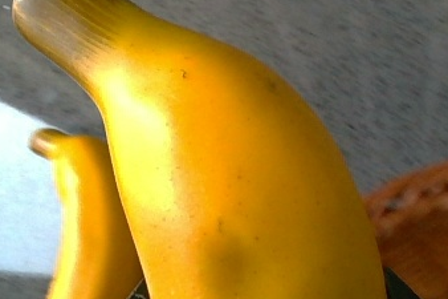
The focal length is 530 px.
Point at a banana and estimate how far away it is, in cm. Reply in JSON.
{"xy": [251, 227], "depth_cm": 7.2}
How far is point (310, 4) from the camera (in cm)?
28.0
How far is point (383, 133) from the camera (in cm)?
24.5
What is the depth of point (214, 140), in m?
0.07
